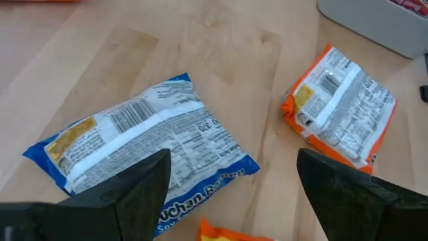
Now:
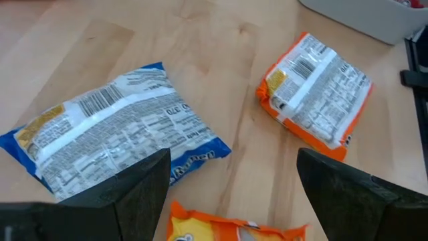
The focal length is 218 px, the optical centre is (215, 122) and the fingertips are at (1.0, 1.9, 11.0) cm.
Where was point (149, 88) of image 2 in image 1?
[179, 102]
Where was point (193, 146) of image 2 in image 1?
[226, 164]
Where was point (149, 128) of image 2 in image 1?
[184, 146]
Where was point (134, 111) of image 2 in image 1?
[167, 128]
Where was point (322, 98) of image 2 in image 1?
[347, 115]
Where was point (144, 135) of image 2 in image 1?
[179, 154]
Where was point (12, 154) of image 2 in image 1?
[41, 167]
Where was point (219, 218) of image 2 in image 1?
[246, 236]
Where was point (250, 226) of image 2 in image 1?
out of view
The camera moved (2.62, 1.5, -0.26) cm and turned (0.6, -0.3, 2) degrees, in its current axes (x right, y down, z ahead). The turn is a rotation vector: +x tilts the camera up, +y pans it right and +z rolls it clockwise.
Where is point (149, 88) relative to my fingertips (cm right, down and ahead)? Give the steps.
Match in image 1: (179, 102)
Lens distortion: small
Corrected for the turn = (179, 102) rotated by (-0.6, 0.3, -2) degrees = (180, 106)
Parallax in x = 180 - 149 = 31 px
Pixels from centre = 180 - 215 = -35 px
Depth = (focal length × move right - pixels from centre × move ahead) / parallax = (218 × 2.62 - (-35) × (-0.26)) / 31 = (571.16 - 9.1) / 31 = 562.06 / 31 = 18.1 cm
Right of the camera = (x - centre x) × depth / focal length = (149 - 215) × 18.1 / 218 = -5.5 cm
Down from the camera = (y - centre y) × depth / focal length = (88 - 122) × 18.1 / 218 = -2.8 cm
Offset = (right, down, depth) - fingertips = (-5.5, -2.8, 18.1) - (1.0, 1.9, 11.0) = (-6.5, -4.7, 7.1) cm
If I closed now, would that point be between the fingertips? no
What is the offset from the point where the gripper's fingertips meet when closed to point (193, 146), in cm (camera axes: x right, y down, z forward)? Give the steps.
Match in image 1: (226, 164)
Lens distortion: small
Corrected for the turn = (226, 164) rotated by (-0.6, 0.3, -2) degrees = (229, 166)
Parallax in x = 229 - 193 = 36 px
Pixels from centre = 229 - 215 = 14 px
Depth = (focal length × move right - pixels from centre × move ahead) / parallax = (218 × 2.62 - 14 × (-0.26)) / 36 = (571.16 - (-3.64)) / 36 = 574.8 / 36 = 16.0 cm
Right of the camera = (x - centre x) × depth / focal length = (193 - 215) × 16.0 / 218 = -1.6 cm
Down from the camera = (y - centre y) × depth / focal length = (146 - 122) × 16.0 / 218 = 1.8 cm
Offset = (right, down, depth) - fingertips = (-1.6, 1.8, 16.0) - (1.0, 1.9, 11.0) = (-2.6, -0.1, 5.0) cm
If I closed now, would that point be between the fingertips? no
